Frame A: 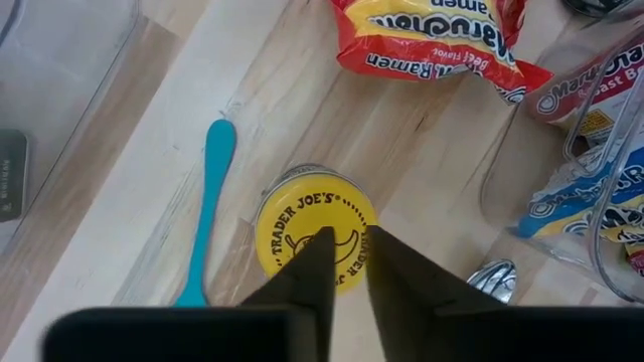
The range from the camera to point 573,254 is 9.2 in.
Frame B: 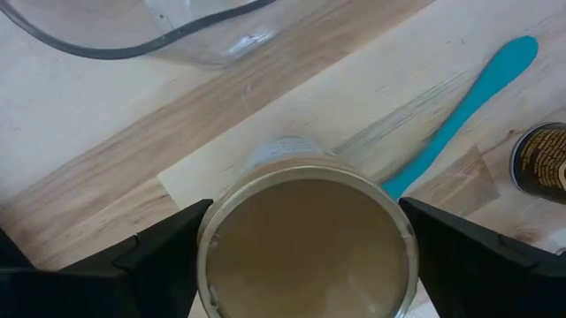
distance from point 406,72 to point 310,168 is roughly 5.3 in
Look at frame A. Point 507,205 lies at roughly 9.6 in from the camera.
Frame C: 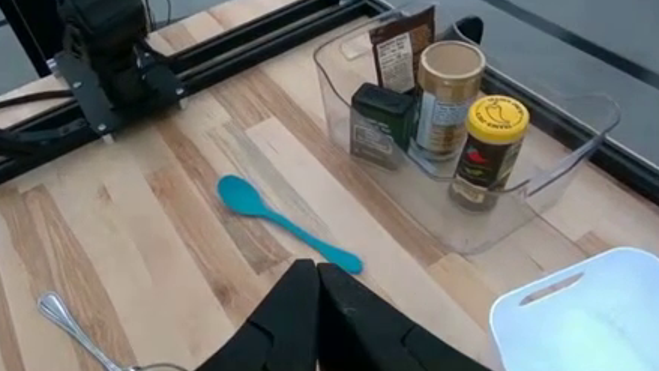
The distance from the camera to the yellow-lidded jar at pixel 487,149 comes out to 17.3 in.
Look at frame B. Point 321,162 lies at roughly 2.9 in from the camera.
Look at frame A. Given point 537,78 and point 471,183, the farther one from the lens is point 471,183.
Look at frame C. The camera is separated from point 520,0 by 98.0 in.
